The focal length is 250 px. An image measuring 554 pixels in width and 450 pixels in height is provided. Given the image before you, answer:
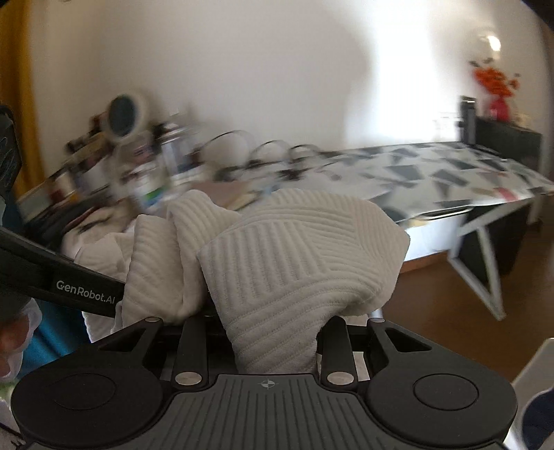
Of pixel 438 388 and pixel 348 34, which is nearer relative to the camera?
pixel 438 388

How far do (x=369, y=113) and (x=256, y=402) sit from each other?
1.129m

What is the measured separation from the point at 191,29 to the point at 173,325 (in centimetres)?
107.3

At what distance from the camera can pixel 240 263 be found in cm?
8.5

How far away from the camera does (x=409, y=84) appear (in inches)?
33.58

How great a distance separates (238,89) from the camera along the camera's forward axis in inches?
33.67

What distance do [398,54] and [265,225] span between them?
118.8cm

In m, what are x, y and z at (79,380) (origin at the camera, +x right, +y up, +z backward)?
(-0.047, -0.036, -0.045)

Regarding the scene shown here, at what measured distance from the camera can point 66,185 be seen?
79.8cm

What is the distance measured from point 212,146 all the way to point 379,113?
714 mm

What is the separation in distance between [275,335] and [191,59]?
1042mm

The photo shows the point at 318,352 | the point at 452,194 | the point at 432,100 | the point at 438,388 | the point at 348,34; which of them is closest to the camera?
the point at 438,388

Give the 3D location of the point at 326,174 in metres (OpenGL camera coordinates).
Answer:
(0.204, 0.214, -0.829)

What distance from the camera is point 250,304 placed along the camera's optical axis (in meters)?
0.079

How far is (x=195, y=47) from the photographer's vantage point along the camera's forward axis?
75.7 centimetres

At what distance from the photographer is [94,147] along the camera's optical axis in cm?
80.6

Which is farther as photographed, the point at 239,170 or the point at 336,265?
the point at 239,170

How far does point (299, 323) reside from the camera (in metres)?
0.075

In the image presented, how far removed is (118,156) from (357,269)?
39.33 inches

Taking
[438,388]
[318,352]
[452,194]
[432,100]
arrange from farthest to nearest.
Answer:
[432,100]
[452,194]
[318,352]
[438,388]

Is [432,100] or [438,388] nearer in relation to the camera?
[438,388]

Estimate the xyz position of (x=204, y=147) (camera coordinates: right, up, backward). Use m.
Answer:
(-0.238, 0.357, -0.954)

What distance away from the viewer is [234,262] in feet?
0.278
